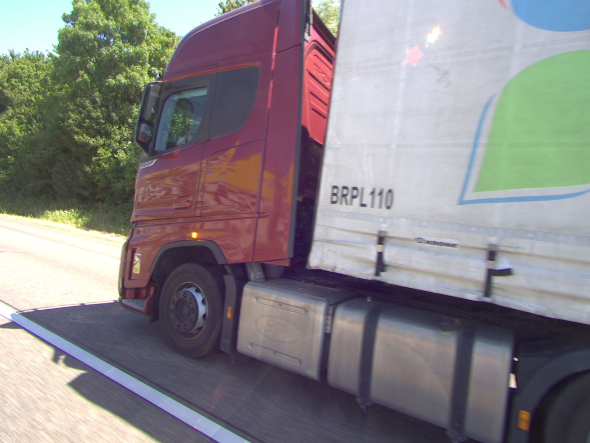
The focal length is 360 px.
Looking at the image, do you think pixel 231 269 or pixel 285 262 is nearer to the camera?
pixel 285 262

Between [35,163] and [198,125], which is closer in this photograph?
[198,125]

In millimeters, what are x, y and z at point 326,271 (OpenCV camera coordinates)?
(256, 392, 2971)

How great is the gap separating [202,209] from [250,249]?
79cm

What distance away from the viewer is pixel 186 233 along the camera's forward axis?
417cm

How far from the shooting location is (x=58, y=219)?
23.4 meters

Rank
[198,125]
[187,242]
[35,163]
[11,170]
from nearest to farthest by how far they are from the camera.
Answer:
[198,125] < [187,242] < [35,163] < [11,170]

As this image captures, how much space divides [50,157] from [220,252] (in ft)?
103

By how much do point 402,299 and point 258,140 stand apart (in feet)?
6.33

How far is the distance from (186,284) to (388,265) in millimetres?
2277

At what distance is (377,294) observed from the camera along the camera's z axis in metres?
3.51

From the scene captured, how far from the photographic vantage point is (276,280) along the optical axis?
3.51 meters

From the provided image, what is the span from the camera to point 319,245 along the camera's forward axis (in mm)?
3007

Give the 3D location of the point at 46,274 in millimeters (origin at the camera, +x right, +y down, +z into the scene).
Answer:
(-4840, 1005, 7235)

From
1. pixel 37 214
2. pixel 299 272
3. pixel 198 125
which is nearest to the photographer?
pixel 299 272

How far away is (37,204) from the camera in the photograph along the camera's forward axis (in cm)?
2787

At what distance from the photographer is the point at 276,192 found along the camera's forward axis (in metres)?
3.26

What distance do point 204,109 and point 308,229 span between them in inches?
60.5

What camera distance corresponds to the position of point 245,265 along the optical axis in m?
3.90

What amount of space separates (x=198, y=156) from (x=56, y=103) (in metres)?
33.7

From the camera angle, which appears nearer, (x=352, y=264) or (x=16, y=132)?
(x=352, y=264)

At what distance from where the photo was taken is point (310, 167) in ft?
10.2

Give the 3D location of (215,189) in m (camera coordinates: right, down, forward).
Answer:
(-0.81, -0.32, 3.75)
